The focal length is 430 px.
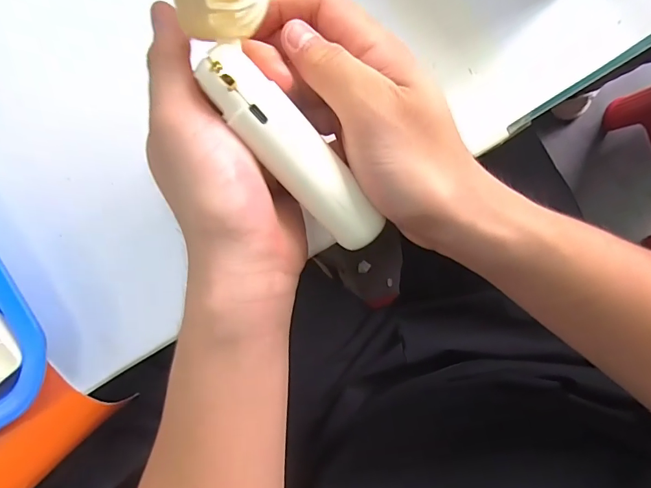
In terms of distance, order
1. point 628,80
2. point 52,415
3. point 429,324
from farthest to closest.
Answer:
point 628,80
point 429,324
point 52,415

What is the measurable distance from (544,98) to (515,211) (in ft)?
0.372

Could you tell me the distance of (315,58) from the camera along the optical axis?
187 millimetres

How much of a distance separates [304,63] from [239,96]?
3.5 centimetres

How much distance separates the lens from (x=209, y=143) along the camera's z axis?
0.570 feet

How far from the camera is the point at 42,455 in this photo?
0.318 metres

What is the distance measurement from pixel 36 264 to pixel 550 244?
0.324 metres

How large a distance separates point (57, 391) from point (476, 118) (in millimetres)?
342

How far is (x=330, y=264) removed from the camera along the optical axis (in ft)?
2.764

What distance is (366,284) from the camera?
873 mm

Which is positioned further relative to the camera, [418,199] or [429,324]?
[429,324]

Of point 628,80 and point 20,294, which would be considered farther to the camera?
point 628,80

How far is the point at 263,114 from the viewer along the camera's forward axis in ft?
0.583

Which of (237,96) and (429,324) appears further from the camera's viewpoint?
(429,324)

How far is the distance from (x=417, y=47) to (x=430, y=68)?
1.6 centimetres

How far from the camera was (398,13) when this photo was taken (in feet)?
0.889

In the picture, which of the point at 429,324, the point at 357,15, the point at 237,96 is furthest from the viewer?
the point at 429,324

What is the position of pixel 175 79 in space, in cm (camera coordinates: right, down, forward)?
(-6.3, -6.9, 18.1)

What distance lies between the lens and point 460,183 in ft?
0.618

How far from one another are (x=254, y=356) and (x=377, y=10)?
0.717 feet

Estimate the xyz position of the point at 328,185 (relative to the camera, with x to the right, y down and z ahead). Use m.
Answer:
(0.001, -0.026, 0.189)

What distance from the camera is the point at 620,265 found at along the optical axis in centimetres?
20.3

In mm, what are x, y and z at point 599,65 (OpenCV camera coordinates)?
(167, -109, 264)
